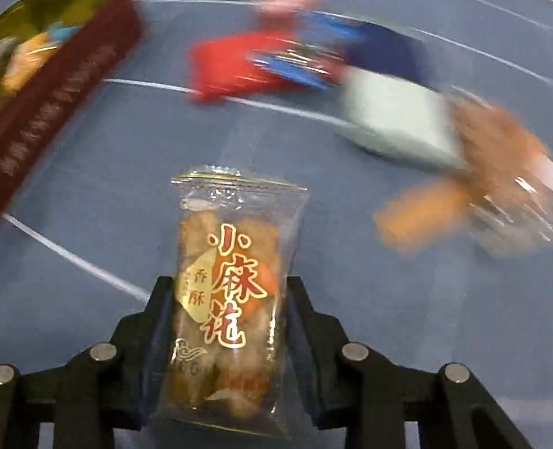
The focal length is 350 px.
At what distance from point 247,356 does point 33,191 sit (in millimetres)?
168

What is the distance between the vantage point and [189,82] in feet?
0.695

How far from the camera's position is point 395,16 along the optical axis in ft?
0.813

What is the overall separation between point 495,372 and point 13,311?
23.3 cm

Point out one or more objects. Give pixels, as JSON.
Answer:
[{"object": "clear snack packet", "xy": [232, 295]}]

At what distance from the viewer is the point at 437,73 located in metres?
0.210

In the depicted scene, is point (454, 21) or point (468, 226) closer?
point (468, 226)

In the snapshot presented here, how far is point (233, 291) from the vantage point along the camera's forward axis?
4.33 inches

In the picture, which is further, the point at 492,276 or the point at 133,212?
the point at 133,212

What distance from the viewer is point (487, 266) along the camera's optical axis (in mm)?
146

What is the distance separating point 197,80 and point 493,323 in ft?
0.701

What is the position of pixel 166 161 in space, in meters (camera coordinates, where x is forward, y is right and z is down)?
(0.181, -0.059, -0.034)

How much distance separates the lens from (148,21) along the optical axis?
25.9cm

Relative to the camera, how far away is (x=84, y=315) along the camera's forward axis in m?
0.141

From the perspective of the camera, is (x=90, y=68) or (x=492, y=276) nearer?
(x=492, y=276)

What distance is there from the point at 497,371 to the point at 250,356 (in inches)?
4.41

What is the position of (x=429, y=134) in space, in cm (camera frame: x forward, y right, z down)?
(16.5, 8.1, -4.4)

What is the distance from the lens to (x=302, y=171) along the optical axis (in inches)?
6.88
